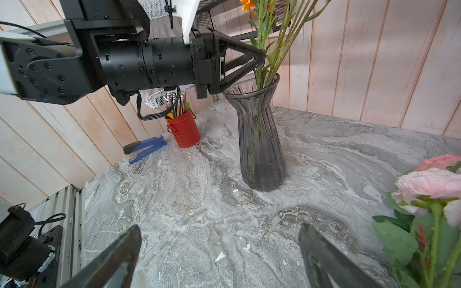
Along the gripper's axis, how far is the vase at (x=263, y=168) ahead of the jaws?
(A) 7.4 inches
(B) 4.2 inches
A
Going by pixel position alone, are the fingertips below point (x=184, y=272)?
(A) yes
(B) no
B
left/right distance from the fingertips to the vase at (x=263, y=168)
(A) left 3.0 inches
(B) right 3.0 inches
B
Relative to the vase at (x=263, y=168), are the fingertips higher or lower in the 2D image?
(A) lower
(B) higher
A
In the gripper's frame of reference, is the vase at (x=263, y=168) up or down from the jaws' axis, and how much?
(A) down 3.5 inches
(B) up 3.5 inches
A
